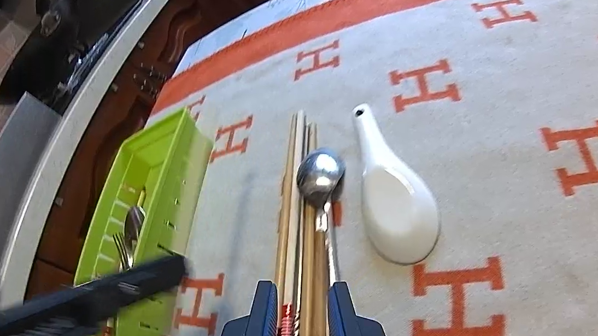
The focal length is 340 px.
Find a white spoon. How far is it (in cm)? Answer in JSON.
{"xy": [399, 207], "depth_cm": 16.9}
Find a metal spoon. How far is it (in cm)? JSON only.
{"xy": [320, 173], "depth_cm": 21.1}
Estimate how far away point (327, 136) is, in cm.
24.0
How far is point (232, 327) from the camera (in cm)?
9.7
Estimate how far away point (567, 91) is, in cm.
15.1
